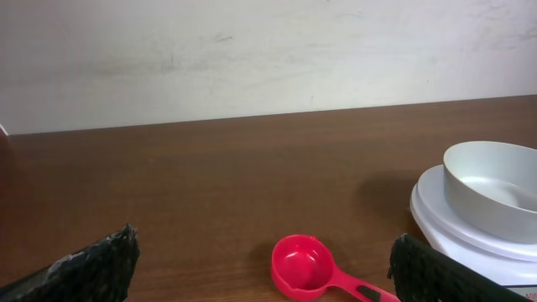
left or right from the fingertips to the scoop at (306,272):
Right.
gripper tip distance to the white scale at (502,259):
273 mm.
Image-frame vertical shift to point the jaws at the thin handle at (344,279):
Down.
the thin handle at (344,279) sideways correction:
Right by 69 mm.
TCP to the thin handle at (344,279) along tool axis:
99 mm.
